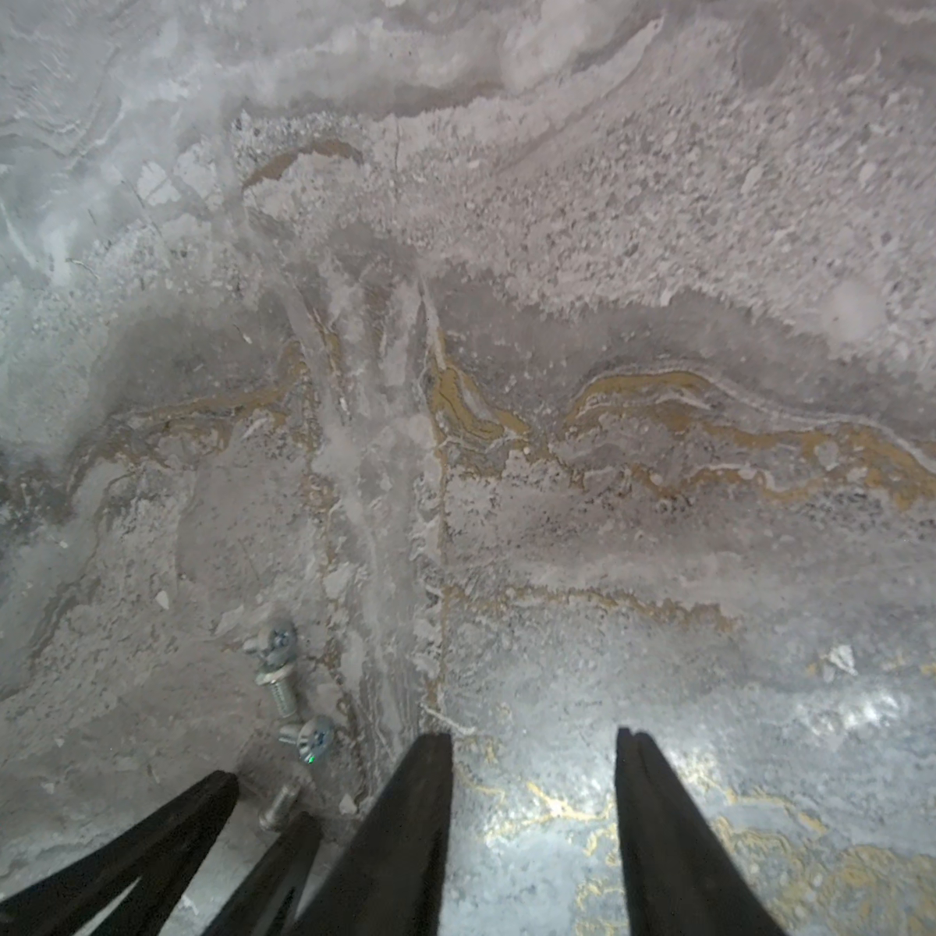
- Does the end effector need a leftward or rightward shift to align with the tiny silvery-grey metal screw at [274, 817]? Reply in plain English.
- Relative to the end effector, the tiny silvery-grey metal screw at [274, 817] falls on the left.
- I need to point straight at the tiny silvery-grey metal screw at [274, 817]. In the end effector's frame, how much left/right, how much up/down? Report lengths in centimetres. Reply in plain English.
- The sideways and vertical offset from the gripper's axis to the tiny silvery-grey metal screw at [274, 817] is 8.5cm left and 8.2cm down.
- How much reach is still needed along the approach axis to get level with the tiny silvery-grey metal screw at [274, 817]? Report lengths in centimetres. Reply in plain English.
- The forward distance from the fingertips along the approach axis to the tiny silvery-grey metal screw at [274, 817] is 3.9cm.
